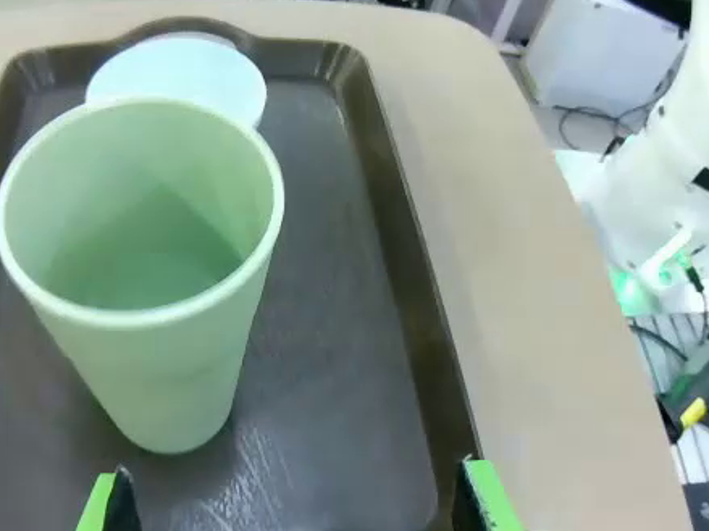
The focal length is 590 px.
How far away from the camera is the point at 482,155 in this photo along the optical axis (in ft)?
1.509

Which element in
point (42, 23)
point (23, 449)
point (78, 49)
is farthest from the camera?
point (42, 23)

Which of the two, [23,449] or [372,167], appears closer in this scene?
[23,449]

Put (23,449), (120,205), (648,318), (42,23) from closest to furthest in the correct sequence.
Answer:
(120,205)
(23,449)
(42,23)
(648,318)

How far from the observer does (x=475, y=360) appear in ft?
1.150

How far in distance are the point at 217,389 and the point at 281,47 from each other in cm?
32.0

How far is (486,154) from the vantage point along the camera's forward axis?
461 millimetres

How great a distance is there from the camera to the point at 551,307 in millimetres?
387

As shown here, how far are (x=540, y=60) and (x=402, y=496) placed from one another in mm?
2060

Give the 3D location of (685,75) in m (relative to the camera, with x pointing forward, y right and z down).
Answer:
(0.487, 0.319, -0.190)

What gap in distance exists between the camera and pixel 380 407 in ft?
1.037

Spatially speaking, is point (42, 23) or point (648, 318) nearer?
point (42, 23)

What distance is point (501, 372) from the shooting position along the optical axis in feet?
1.147

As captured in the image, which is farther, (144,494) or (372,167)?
(372,167)

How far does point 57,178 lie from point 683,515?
0.395 m

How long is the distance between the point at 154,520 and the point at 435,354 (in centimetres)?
17.6

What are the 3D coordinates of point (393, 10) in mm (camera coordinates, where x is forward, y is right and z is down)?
(567, 41, -264)

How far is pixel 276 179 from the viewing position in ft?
0.578

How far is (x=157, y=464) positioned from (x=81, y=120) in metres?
0.176

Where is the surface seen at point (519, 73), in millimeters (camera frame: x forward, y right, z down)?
(2161, 643, -759)

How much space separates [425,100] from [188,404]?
35.5cm

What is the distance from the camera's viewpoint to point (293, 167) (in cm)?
40.0

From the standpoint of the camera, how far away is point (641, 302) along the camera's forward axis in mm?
598
